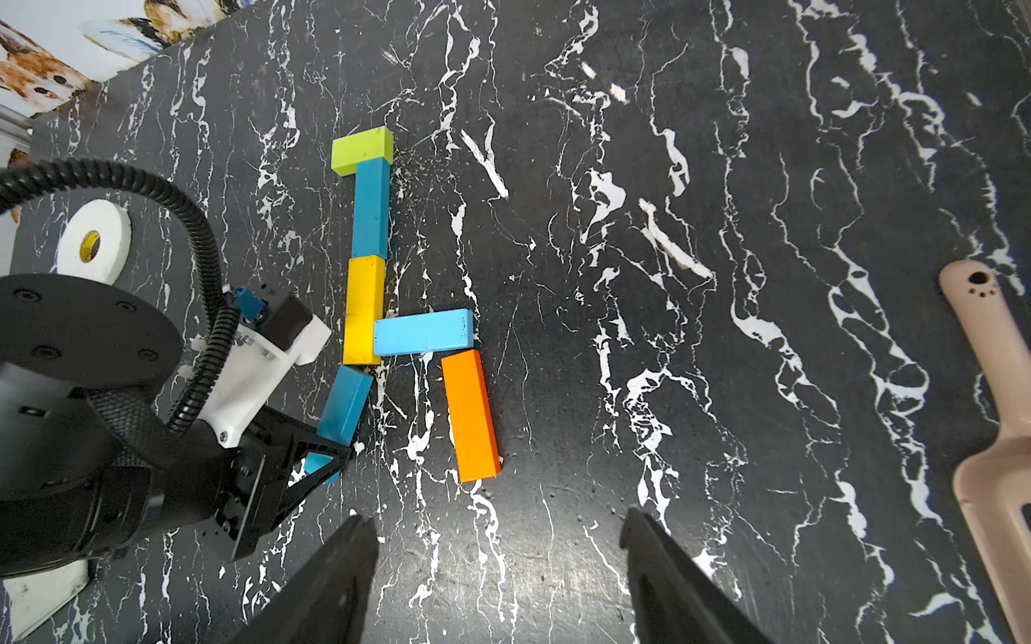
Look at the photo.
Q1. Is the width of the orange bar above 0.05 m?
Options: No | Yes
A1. No

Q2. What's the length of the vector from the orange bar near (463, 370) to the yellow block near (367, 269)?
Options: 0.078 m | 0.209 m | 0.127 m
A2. 0.127 m

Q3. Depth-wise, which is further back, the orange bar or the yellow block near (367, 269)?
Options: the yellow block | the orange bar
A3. the yellow block

